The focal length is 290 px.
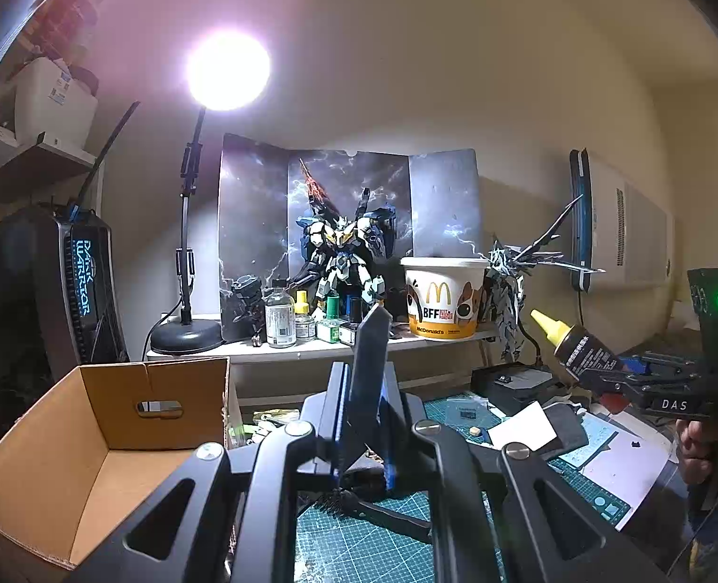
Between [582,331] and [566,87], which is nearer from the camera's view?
[582,331]

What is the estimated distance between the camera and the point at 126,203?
0.476 meters

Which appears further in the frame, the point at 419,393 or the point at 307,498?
the point at 419,393

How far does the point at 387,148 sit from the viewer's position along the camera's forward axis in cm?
63.7

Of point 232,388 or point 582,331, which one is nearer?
point 582,331

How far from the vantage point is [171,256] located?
53.8cm

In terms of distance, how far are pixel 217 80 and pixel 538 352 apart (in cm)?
84.1

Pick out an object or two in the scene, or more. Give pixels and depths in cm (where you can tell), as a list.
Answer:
- paper bucket (444,297): 48.7 cm
- box (82,434)
- shelf (318,349): 46.9 cm
- bottle (585,354): 18.8 cm
- green cutting mat (366,553)

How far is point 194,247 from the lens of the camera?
536 millimetres

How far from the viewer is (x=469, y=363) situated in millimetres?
675

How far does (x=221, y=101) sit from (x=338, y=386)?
56.9 cm

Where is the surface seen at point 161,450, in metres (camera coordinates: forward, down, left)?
(0.339, 0.252, 0.319)

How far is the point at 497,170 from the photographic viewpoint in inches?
28.32

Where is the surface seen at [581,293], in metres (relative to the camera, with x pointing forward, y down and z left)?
(0.875, 0.003, -0.841)

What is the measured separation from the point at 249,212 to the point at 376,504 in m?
0.516

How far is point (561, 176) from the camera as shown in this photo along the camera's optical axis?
30.77 inches

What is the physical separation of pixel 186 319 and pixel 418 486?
21.14 inches

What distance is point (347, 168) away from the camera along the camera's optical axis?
0.614 meters
